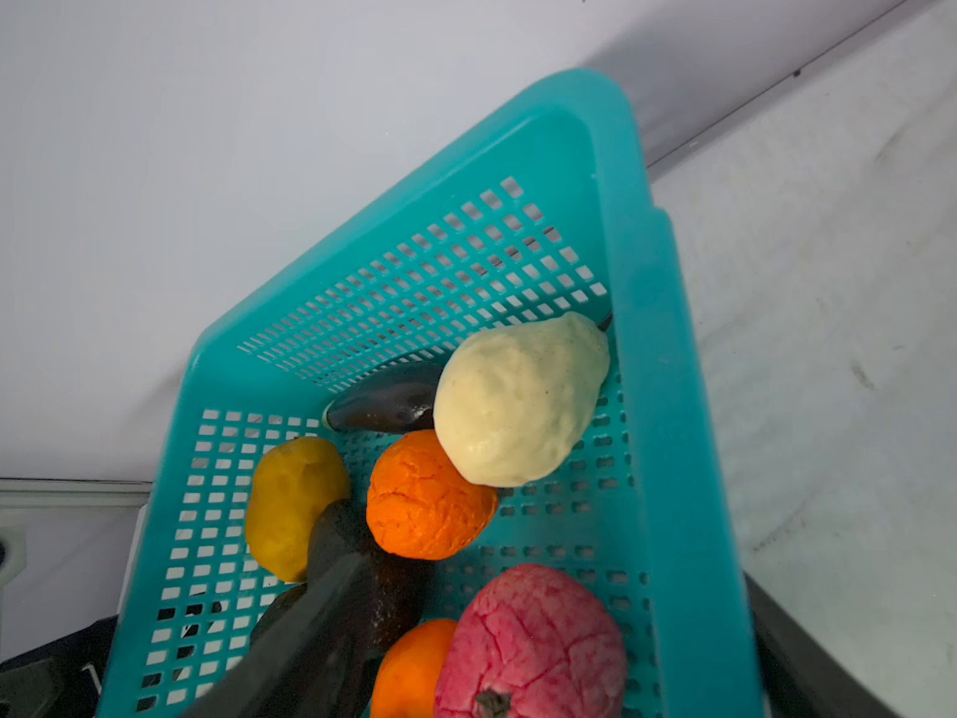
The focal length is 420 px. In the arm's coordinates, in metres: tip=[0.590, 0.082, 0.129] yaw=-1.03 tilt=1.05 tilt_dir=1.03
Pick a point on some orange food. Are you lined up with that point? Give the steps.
Orange food: pixel (430, 510)
Going straight down, the gripper lands at: (686, 548)
Offset right in the image ≈ -0.093 m
Offset up in the image ≈ 0.015 m
Image right, in the arm's axes = (cos(yaw), sin(yaw)) = (cos(-1.03), sin(-1.03)) = (0.515, -0.857)
Image up, in the arm's axes = (-sin(yaw), cos(yaw)) = (0.857, 0.515)
Move = offset right · image right + offset up · image up = -0.093 · (0.515, -0.857) + 0.015 · (0.857, 0.515) = (-0.035, 0.087) m
New position = tip + move = (0.590, 0.082) + (-0.035, 0.087) = (0.555, 0.169) m
Length of the move = √((-0.035)² + 0.087²) = 0.094 m
Lined up (within 0.02 m)? 0.094 ≥ 0.02, so no
